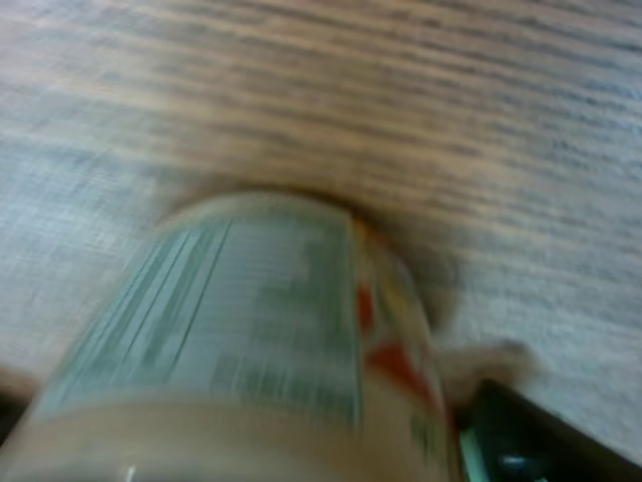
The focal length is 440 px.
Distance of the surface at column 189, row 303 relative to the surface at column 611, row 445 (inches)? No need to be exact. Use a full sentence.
The direct distance between the surface at column 611, row 445 and the surface at column 189, row 303 works out to 5 in.
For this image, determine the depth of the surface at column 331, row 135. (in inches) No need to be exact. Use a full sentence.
The distance between the lens and the surface at column 331, row 135 is 3 in.
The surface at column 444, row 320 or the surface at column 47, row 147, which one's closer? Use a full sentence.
When the surface at column 47, row 147 and the surface at column 444, row 320 are compared by distance to the camera, the closer is the surface at column 47, row 147.
